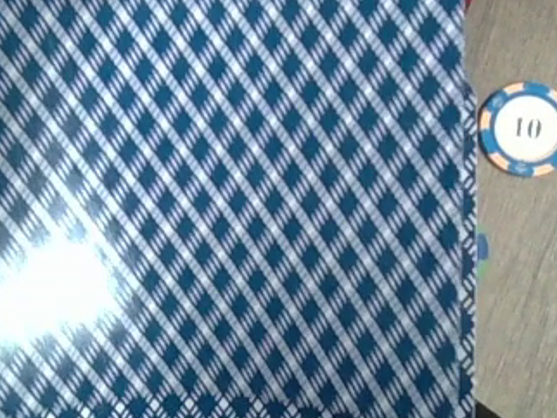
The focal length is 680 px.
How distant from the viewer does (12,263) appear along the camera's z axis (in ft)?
0.23

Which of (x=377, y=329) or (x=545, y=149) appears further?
(x=545, y=149)

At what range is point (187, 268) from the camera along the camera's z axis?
0.239 ft

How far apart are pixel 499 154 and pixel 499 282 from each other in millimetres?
54

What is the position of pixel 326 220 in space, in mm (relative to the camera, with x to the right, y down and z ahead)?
(5, 1, 73)

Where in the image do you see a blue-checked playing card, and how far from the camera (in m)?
[194,204], 0.072 m

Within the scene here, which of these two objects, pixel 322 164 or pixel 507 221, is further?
pixel 507 221

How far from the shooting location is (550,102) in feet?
0.97

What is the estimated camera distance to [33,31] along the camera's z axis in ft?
0.22

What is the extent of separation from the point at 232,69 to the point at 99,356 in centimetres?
3.4

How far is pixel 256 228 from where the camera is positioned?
0.238ft

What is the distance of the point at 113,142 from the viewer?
0.232 ft

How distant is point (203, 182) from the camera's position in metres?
0.07

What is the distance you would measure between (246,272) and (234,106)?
0.02 m

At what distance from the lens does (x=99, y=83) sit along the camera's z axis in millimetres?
69

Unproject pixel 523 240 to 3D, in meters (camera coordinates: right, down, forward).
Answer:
(0.102, 0.013, 0.299)

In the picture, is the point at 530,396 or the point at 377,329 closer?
the point at 377,329
